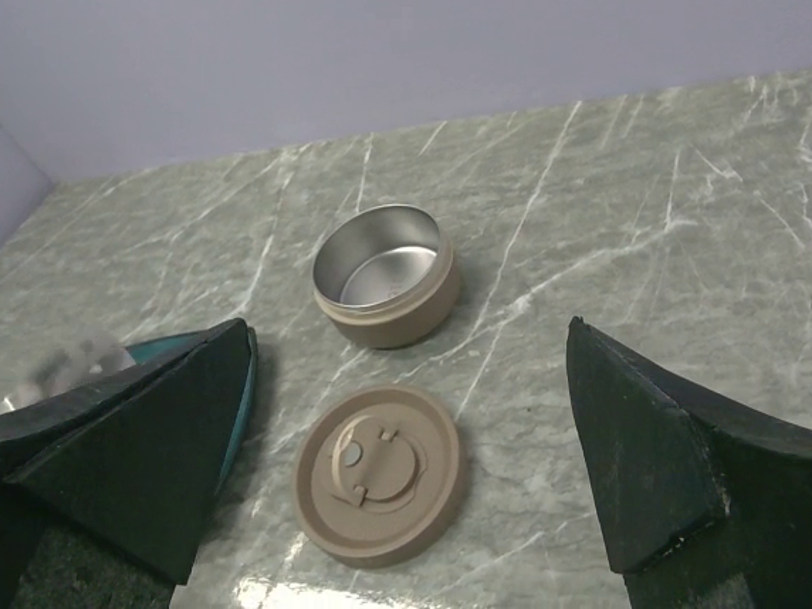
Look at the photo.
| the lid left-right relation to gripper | left |
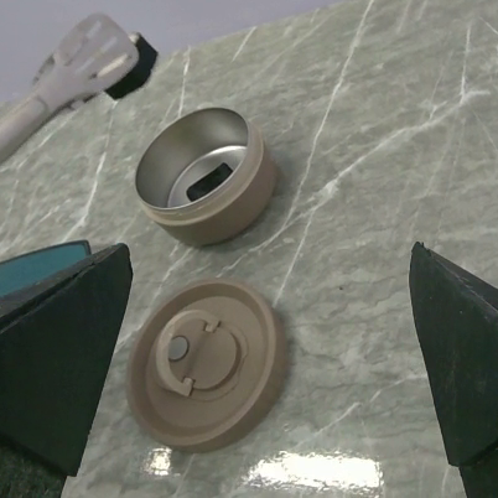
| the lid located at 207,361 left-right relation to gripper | left |
